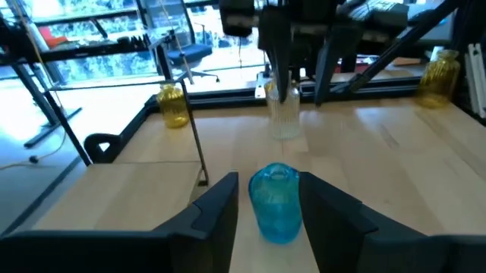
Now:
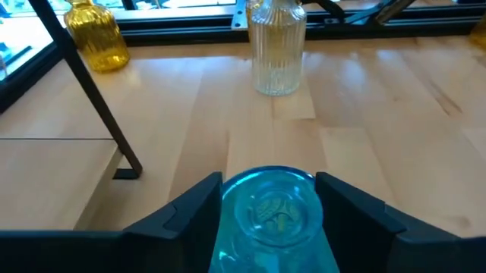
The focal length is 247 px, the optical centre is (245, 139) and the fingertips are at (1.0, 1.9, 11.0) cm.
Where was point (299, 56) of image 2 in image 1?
[297, 116]
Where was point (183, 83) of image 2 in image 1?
[225, 133]
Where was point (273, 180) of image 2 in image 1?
[277, 167]
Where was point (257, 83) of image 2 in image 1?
[272, 132]
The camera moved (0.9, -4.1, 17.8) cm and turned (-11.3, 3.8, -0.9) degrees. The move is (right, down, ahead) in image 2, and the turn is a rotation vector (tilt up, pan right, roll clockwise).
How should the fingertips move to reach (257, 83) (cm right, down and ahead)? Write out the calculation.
In image 1: (272, 132)
Lens distortion: small
With the camera's turn undone = (272, 132) rotated by (11.3, -3.8, 0.9) degrees = (256, 83)
Disparity in x = 256 - 257 = -1 px, too small to triangulate
Depth by eye ~ 30.0 cm
Right of the camera = (x - centre x) * depth / focal length = (257 - 245) * 30.0 / 247 = 1.5 cm
Down from the camera = (y - centre y) * depth / focal length = (83 - 139) * 30.0 / 247 = -6.8 cm
From the fingertips = (right, down, depth) - fingertips = (1.5, -6.8, 30.0) - (1.0, 1.9, 11.0) = (0.5, -8.7, 19.0) cm
If I closed now, would that point be between the fingertips? no
